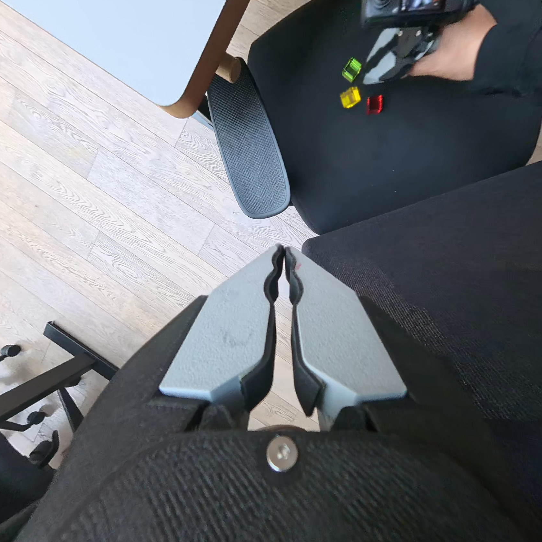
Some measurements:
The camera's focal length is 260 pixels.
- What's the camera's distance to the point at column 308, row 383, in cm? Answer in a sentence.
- Measured from the camera, the point at column 308, row 383 is 7.0 centimeters away.
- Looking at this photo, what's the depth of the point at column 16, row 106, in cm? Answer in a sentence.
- The point at column 16, row 106 sits 121.1 centimeters from the camera.
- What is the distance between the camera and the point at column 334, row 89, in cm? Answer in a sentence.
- The camera is separated from the point at column 334, row 89 by 51.0 centimeters.
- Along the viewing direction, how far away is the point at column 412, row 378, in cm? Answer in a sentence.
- Along the camera's viewing axis, the point at column 412, row 378 is 6.5 centimeters out.
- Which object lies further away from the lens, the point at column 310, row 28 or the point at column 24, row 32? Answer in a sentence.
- Ranking the point at column 310, row 28 and the point at column 24, row 32 by depth, the farther comes out as the point at column 24, row 32.
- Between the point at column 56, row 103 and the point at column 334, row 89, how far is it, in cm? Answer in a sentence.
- The vector from the point at column 334, row 89 to the point at column 56, row 103 has a length of 127.5 centimeters.
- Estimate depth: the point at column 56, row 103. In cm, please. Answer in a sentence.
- In this image, the depth of the point at column 56, row 103 is roughly 116.7 centimeters.
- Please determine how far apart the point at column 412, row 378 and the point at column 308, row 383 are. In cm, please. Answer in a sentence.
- Going straight from the point at column 412, row 378 to the point at column 308, row 383 covers 2.7 centimeters.
